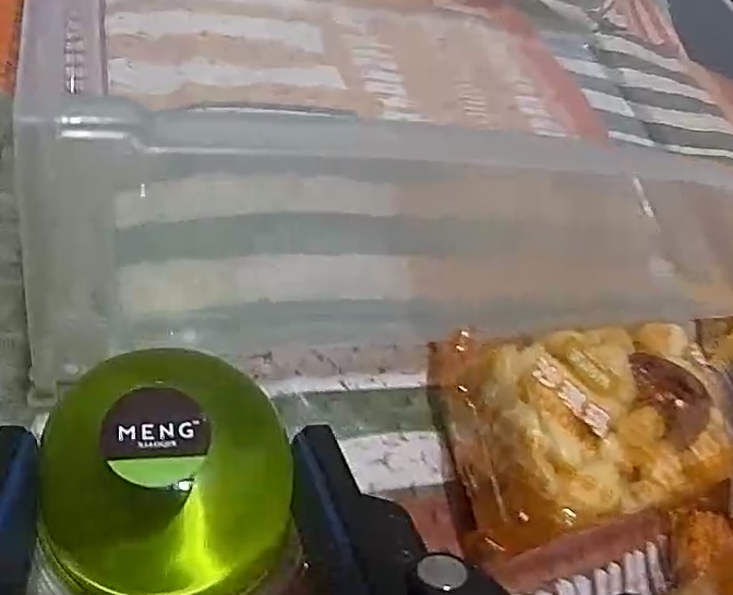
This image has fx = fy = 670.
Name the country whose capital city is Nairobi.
Nairobi is the capital of Kenya.

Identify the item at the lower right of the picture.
It is a lumpy, golden-yellow baked-looking snack in a clear wrapper.

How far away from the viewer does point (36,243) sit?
9.3 centimeters

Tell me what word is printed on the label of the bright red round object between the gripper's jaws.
The round object between the jaws is green, not red, and its label reads "MENG".

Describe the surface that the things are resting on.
A striped, multicoloured cloth

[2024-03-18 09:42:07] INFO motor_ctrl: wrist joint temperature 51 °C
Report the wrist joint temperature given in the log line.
51 °C

